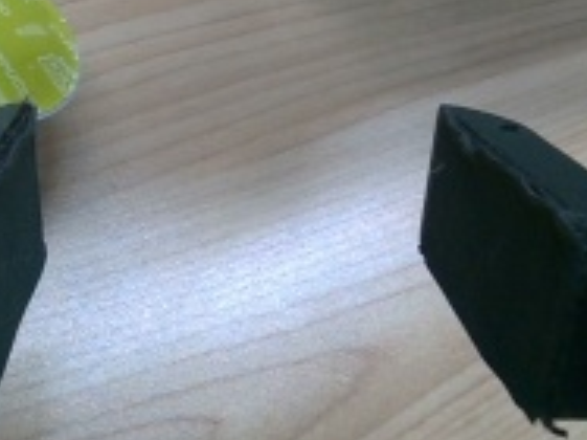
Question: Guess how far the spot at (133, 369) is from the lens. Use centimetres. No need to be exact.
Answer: about 14 cm

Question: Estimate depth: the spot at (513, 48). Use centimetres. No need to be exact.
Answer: about 23 cm

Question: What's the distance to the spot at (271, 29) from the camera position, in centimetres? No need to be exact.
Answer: about 20 cm

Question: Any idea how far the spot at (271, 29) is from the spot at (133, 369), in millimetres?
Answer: about 108 mm

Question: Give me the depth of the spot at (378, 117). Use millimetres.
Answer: about 195 mm

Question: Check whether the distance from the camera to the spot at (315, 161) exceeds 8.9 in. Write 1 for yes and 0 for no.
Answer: 0

